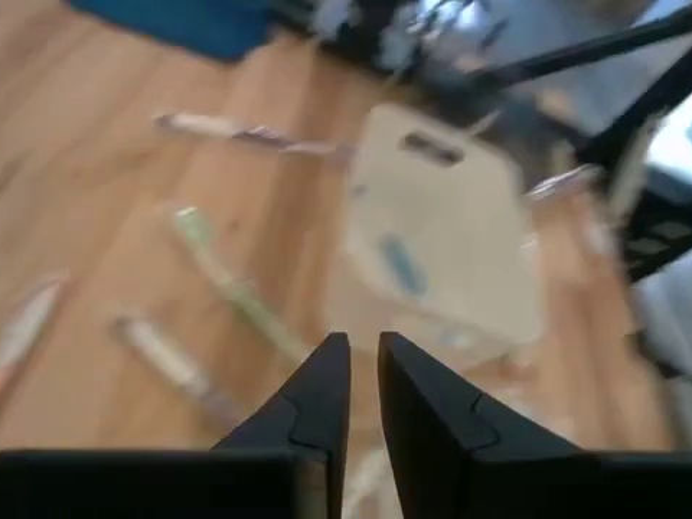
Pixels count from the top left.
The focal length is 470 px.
[request] Determine the distance from pixel 212,74 to pixel 666,265. Give it in centimetres. Leave out the unit.
[reply] 74.2
[request] Determine the distance from pixel 310,361 to pixel 410,263. Give it in centimetres. Leave out the unit.
[reply] 32.3
[request] Determine the distance from pixel 613,180 to pixel 72,304. Give it in centimetres. Leave out the unit.
[reply] 63.5
[request] What's the camera depth reading for pixel 410,263 in centimetres? Leave out the unit.
[reply] 40.4
[request] Pixel 72,304 vs pixel 36,433: is the first one nearer the camera? Write 1 for yes and 0 for no.
[reply] 0
[request] Which sits further from the lens, pixel 212,74 or pixel 310,361?
[reply] pixel 212,74
[request] Which sits in front relative to the camera, pixel 666,265 or pixel 613,180?
[reply] pixel 613,180
